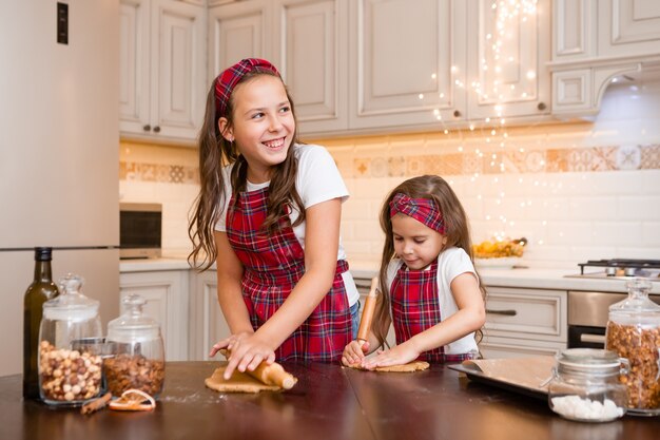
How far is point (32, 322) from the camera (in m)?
1.184
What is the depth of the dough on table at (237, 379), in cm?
120.5
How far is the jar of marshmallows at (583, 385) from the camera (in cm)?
100.8
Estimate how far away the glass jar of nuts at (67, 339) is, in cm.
111.4
